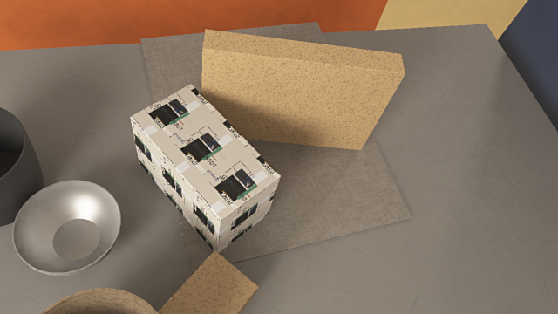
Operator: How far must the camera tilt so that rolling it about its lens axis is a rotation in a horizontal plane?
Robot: 33 degrees
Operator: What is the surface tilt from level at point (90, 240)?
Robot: 0 degrees
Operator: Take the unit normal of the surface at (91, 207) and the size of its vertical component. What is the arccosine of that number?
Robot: 43 degrees
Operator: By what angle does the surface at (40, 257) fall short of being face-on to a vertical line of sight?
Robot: 47 degrees
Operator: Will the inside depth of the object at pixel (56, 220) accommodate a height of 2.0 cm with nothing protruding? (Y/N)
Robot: Y
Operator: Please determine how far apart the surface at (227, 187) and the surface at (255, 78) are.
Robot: 13.0 cm
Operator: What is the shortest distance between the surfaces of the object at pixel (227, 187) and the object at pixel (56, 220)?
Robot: 5.5 cm
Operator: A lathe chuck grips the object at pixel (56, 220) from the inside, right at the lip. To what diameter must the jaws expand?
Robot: 10.2 cm
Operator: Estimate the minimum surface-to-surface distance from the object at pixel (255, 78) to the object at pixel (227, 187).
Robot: 0.7 cm
